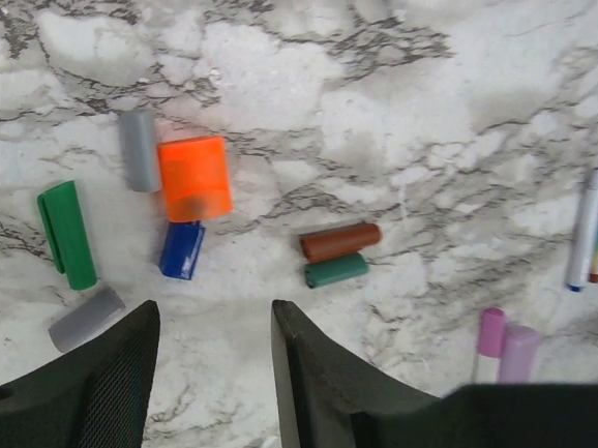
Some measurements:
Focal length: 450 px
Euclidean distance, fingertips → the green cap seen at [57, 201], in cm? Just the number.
7.0

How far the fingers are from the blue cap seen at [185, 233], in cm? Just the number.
4.5

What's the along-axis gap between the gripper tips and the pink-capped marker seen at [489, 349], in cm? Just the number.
5.2

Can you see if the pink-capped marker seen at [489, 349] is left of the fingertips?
No

